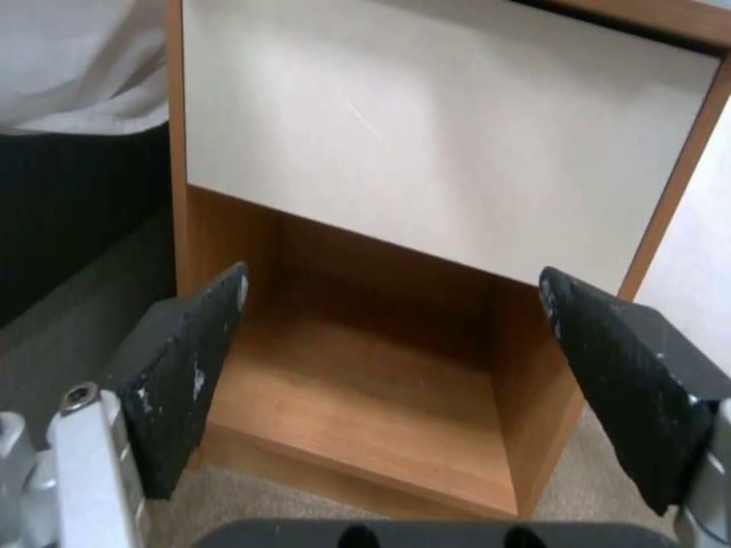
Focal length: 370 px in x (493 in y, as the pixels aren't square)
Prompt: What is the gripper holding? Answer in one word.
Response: Nothing

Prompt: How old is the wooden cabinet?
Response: Can't tell from the photo.

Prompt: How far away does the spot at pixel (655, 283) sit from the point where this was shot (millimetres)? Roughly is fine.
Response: It's 598 mm away.

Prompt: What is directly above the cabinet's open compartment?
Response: A plain white panel

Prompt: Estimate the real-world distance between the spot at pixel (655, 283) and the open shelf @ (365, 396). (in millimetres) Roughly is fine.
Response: The distance is about 498 mm.

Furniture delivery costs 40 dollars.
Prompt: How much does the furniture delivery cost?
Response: 40 dollars

